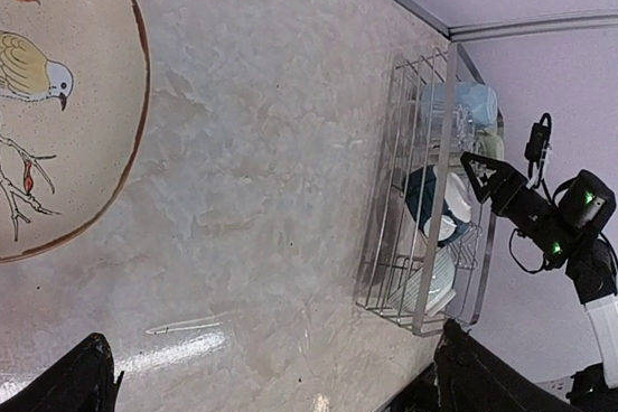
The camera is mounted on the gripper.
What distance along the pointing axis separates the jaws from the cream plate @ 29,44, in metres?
0.137 m
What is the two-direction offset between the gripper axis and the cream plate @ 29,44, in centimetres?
left by 13.6 cm, up by 6.3 cm
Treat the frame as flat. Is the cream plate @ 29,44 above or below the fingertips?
above
